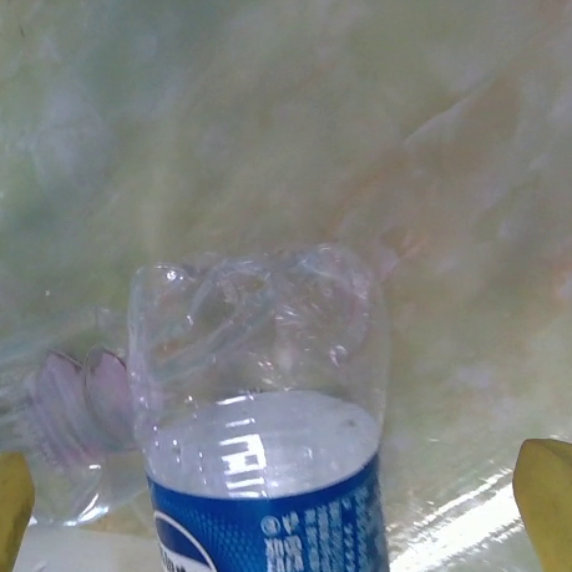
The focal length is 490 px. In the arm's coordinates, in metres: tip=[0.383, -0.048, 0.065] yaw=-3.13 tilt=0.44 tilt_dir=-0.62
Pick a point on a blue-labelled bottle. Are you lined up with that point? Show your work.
Blue-labelled bottle: at (259, 454)
Spot straight below the gripper: (278, 460)
Error right in the picture ≈ -0.004 m
Error up in the picture ≈ 0.001 m
Picture right, in the arm's axes = (cos(yaw), sin(yaw)) = (cos(-3.13), sin(-3.13)) = (-1.000, -0.012)
Picture up, in the arm's axes = (-sin(yaw), cos(yaw)) = (0.012, -1.000)
Move = error right · picture right + error up · picture up = -0.004 · (-1.000, -0.012) + 0.001 · (0.012, -1.000) = (0.004, -0.001) m
Goal = tip + move = (0.383, -0.048) + (0.004, -0.001) = (0.387, -0.049) m
Distance to move = √(0.004² + (-0.001)²) = 0.004 m
Lined up (within 0.02 m)? 0.004 < 0.02, so yes
